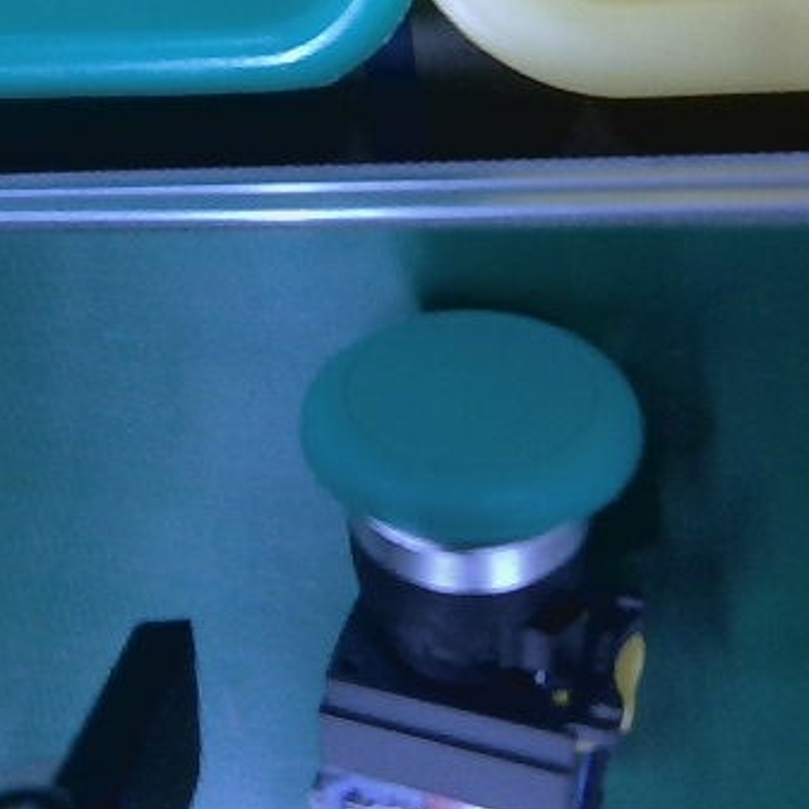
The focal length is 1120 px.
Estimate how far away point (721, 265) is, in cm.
13.6
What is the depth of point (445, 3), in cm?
17.2
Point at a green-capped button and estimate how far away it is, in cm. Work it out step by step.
Location: (471, 428)
Endpoints: (303, 428), (642, 428)
Size in the image = 642 - 303 = 339 px
True size ≈ 4.1 cm
Distance = focal length · true size / size in the image = 1120 · 4.1 / 339 = 13.5 cm
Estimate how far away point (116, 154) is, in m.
0.224
